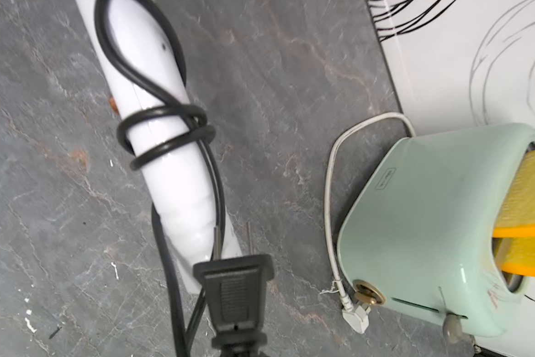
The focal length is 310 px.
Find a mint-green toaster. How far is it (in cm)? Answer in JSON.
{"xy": [415, 237], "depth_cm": 31.9}
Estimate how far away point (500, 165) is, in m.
0.31
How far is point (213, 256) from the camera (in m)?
0.15
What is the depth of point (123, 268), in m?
0.29
